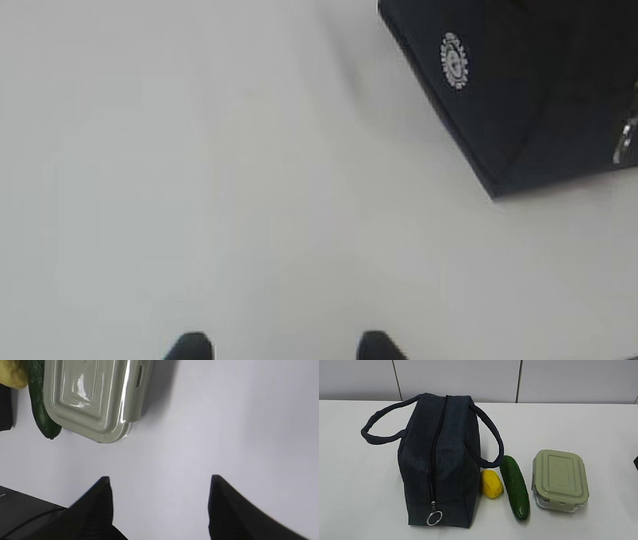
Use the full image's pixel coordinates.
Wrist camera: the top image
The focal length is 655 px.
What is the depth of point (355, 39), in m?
0.522
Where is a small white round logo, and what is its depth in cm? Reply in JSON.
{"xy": [457, 59], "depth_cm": 41.6}
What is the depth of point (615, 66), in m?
0.340
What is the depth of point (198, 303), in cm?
38.8
